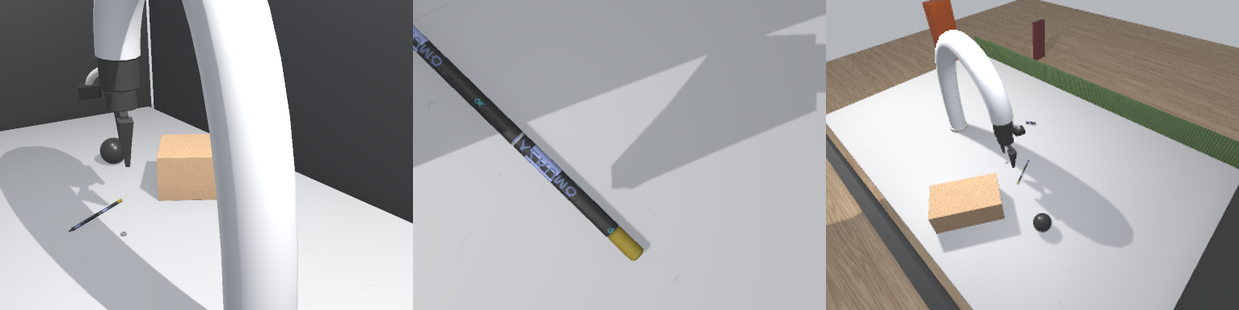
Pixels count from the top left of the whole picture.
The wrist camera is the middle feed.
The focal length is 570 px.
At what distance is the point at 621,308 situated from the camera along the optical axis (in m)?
0.234

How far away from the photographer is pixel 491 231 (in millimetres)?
227

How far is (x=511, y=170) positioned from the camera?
0.228 meters

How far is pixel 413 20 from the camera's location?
223mm

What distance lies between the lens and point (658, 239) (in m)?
0.236

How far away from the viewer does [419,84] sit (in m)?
0.224

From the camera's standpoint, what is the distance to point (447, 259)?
0.225m

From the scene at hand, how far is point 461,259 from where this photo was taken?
8.88 inches
